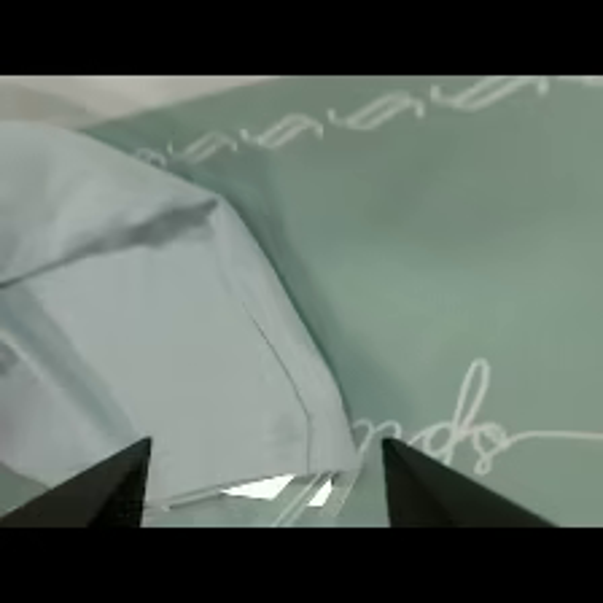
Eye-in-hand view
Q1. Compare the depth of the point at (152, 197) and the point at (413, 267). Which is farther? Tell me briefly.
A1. The point at (152, 197), I'd say.

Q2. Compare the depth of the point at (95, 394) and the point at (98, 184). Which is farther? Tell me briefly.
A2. The point at (95, 394), I'd say.

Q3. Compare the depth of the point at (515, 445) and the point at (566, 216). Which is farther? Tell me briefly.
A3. The point at (515, 445), I'd say.

